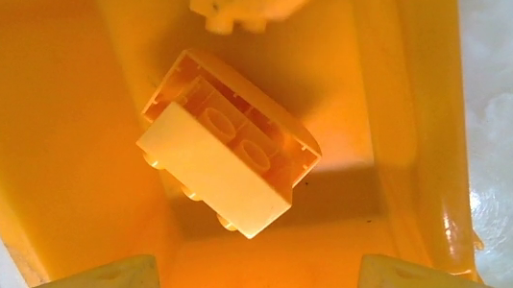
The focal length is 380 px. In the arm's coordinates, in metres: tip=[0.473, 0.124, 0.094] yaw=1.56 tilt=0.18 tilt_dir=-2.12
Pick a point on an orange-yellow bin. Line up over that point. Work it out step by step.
Orange-yellow bin: at (70, 18)
Spot straight below the gripper: (270, 214)
Error right in the image: about -0.075 m
Error up in the image: about 0.057 m
Image right, in the arm's axes = (cos(yaw), sin(yaw)) = (cos(1.56), sin(1.56)) = (0.011, 1.000)
Image up, in the arm's axes = (-sin(yaw), cos(yaw)) = (-1.000, 0.011)
Move = error right * image right + error up * image up = -0.075 * (0.011, 1.000) + 0.057 * (-1.000, 0.011) = (-0.058, -0.074) m
Target = tip + move = (0.473, 0.124) + (-0.058, -0.074) = (0.415, 0.050) m
Length of the move = sqrt((-0.058)^2 + (-0.074)^2) = 0.094 m
Lined up before the move (within 0.02 m)? 0.094 >= 0.02, so no
